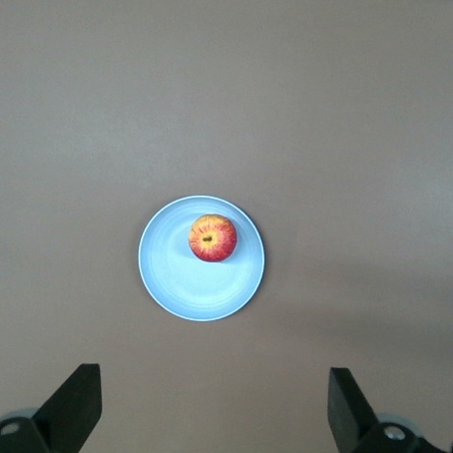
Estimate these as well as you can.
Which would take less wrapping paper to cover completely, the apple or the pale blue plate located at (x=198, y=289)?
The apple

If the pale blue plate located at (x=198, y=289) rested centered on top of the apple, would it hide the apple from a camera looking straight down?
Yes

